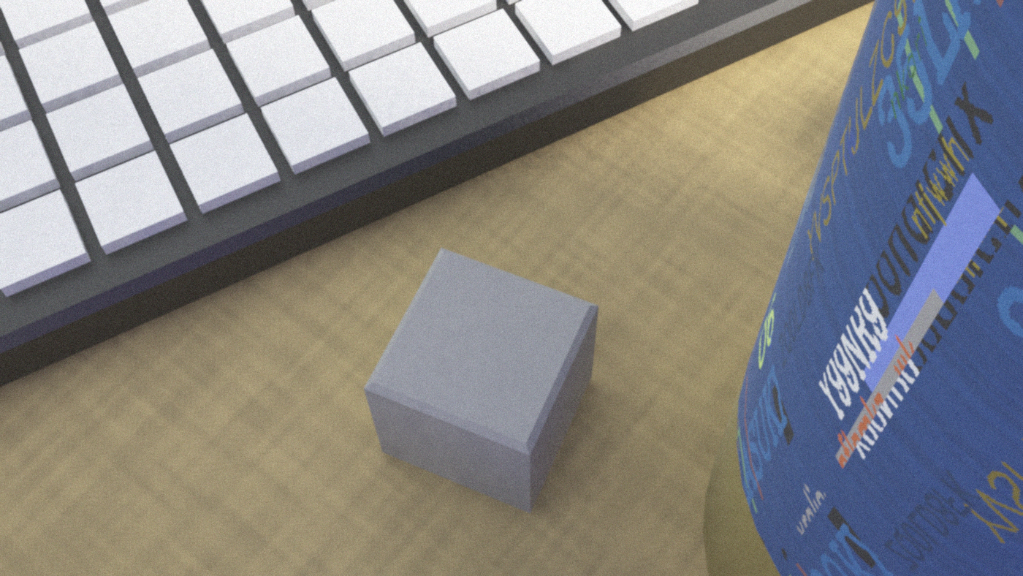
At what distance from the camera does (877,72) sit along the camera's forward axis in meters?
0.10

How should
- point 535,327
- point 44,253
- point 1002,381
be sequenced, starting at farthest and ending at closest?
point 44,253
point 535,327
point 1002,381

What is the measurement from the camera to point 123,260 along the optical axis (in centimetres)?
21.8

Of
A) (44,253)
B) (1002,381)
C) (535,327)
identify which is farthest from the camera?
(44,253)

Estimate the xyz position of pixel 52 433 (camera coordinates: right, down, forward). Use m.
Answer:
(-0.084, 0.027, 0.216)

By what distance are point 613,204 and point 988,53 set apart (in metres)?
0.16

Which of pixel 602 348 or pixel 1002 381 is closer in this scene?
pixel 1002 381

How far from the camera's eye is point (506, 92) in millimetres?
237

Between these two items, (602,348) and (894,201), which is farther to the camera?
(602,348)

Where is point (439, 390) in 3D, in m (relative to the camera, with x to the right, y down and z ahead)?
(-0.011, 0.016, 0.187)

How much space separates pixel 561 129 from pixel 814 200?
12.2cm

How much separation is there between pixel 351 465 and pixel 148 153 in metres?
0.07

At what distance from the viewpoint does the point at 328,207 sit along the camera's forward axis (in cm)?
22.5

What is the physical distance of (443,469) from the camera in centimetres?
20.6

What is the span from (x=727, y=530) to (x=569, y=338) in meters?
0.04

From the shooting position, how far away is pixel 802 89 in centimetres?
25.4

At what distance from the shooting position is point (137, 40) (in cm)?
24.2

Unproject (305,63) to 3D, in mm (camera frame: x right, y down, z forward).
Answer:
(-42, -45, 238)

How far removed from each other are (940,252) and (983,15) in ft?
0.07

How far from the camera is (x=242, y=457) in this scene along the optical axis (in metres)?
0.21

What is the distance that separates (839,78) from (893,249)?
164mm

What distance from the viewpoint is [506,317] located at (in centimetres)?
19.4

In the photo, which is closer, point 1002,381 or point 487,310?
point 1002,381
